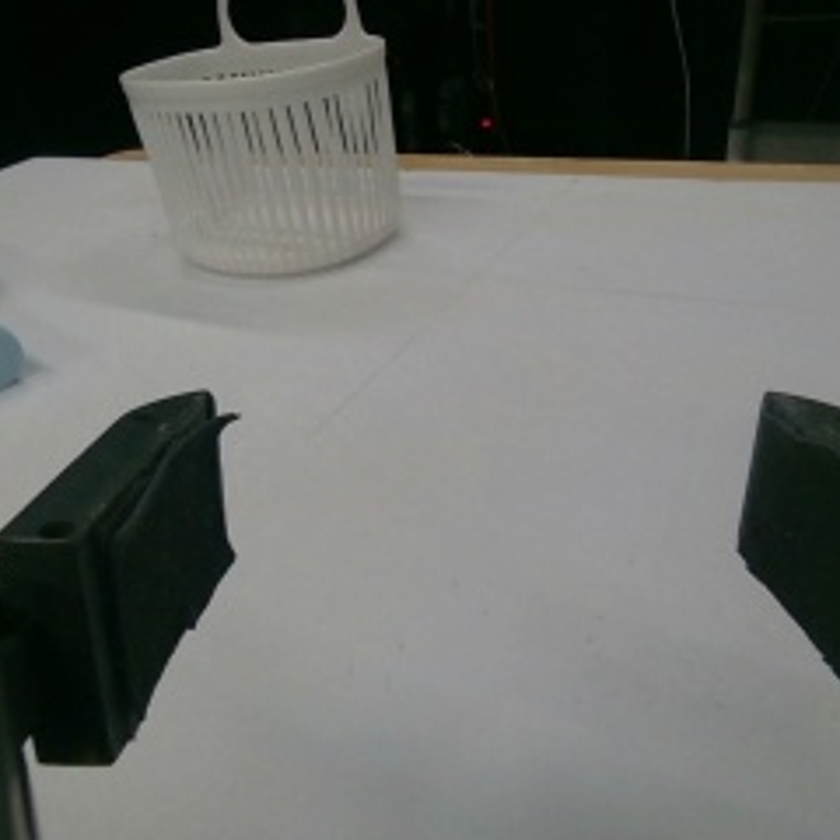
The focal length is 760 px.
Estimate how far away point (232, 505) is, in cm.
23.1
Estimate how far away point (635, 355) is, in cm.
27.7
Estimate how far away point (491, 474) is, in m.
0.230
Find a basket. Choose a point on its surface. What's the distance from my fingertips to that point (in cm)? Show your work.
Where the fingertips would meet: pixel (482, 463), depth ≈ 11.2 cm
Basket: pixel (267, 159), depth ≈ 33.9 cm
Ahead = object depth − fingertip depth = 33.9 − 11.2 = 22.7 cm
Right of the fingertips ≈ -7.8 cm
Down from the fingertips ≈ -12.3 cm
Straight-line distance = √(ahead² + right² + down²) = √(22.7² + (-7.8)² + (-12.3)²) = 27.0 cm
